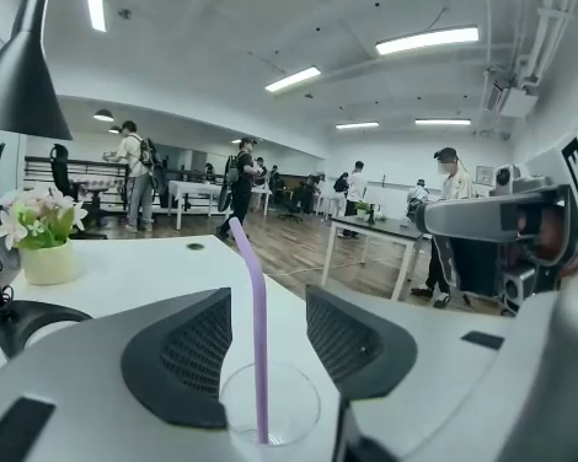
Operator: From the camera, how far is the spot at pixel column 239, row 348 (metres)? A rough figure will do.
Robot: roughly 0.3 metres
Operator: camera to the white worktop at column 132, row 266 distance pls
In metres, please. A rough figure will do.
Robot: roughly 0.4 metres
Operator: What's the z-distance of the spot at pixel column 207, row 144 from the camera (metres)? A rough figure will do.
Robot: roughly 4.5 metres
